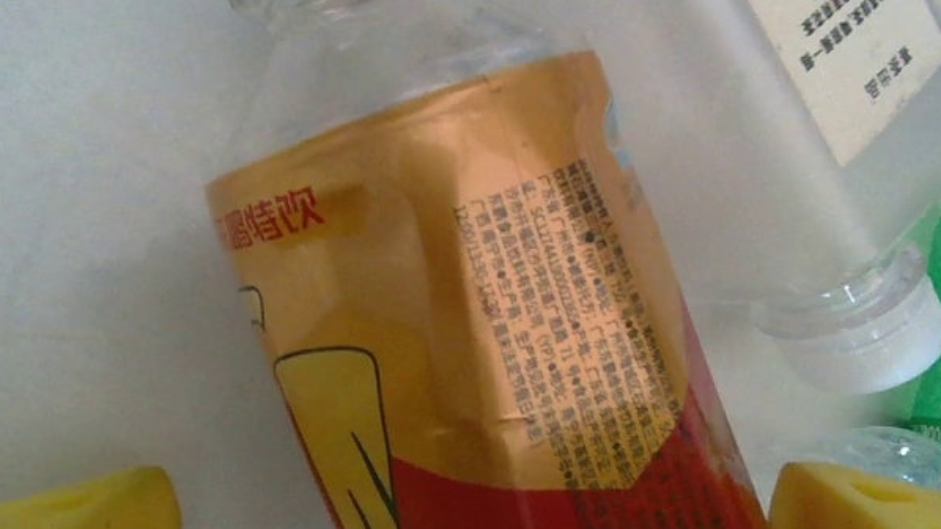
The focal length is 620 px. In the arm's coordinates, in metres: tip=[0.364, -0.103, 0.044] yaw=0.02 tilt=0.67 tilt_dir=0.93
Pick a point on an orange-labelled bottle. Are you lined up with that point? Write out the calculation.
Orange-labelled bottle: pixel (493, 331)
Spot straight below the gripper: (472, 497)
Offset right in the image ~ -0.011 m, after correcting for the viewing angle (in raw pixels, the point is right of the landing spot)
Offset up in the image ~ 0.026 m
Image right, in the arm's axes = (cos(yaw), sin(yaw)) = (cos(0.02), sin(0.02)) = (1.000, 0.020)
Image up, in the arm's axes = (-sin(yaw), cos(yaw)) = (-0.020, 1.000)
Move = offset right * image right + offset up * image up = -0.011 * (1.000, 0.020) + 0.026 * (-0.020, 1.000) = (-0.012, 0.026) m
New position = tip + move = (0.364, -0.103) + (-0.012, 0.026) = (0.352, -0.077) m
Distance to move = sqrt((-0.012)**2 + 0.026**2) = 0.029 m
Lined up (within 0.02 m)? 0.029 >= 0.02, so no
